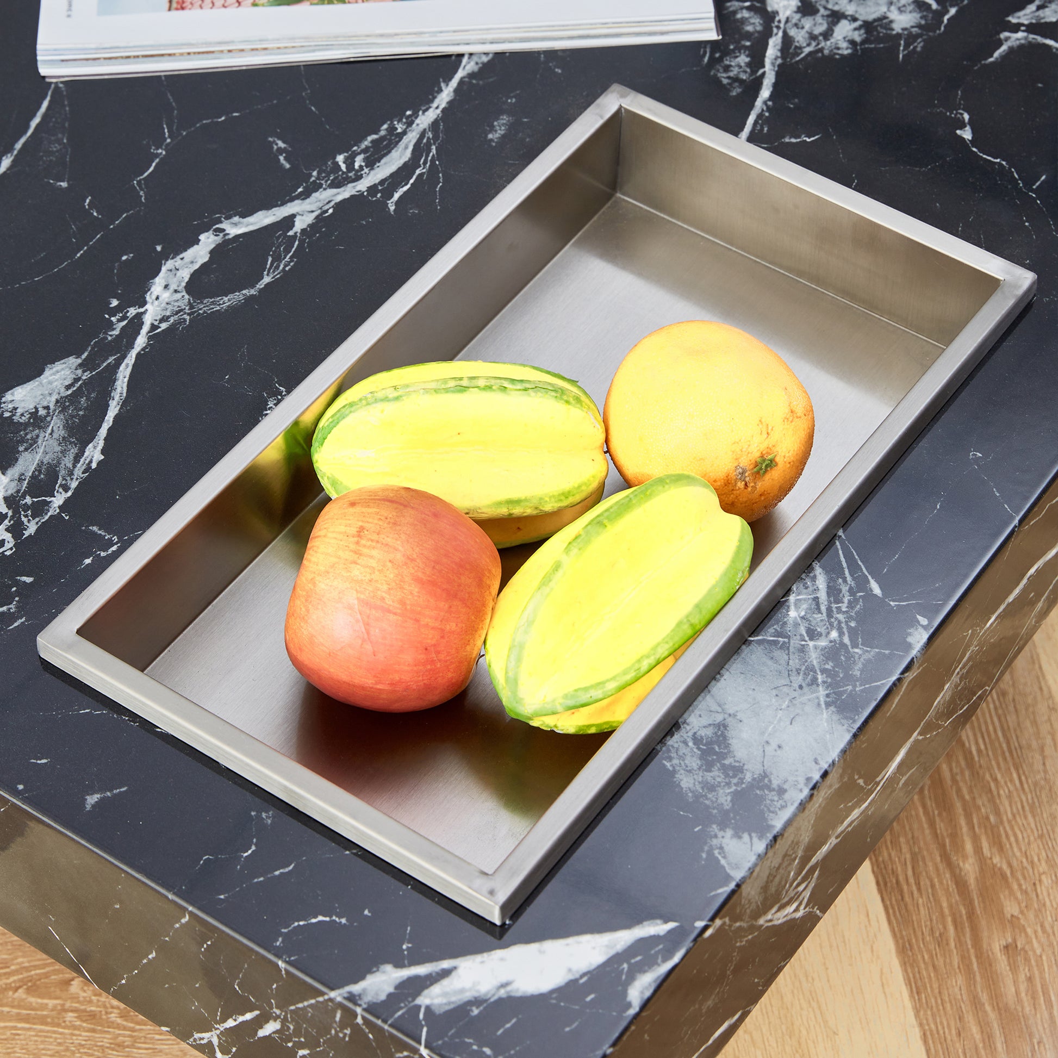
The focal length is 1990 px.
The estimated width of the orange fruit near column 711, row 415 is 78 millimeters.
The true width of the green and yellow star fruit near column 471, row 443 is 56 millimeters.
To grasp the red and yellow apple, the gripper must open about 78 millimeters.
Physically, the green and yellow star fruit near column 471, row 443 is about 107 millimeters in length.
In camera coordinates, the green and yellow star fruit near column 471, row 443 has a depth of 738 millimeters.
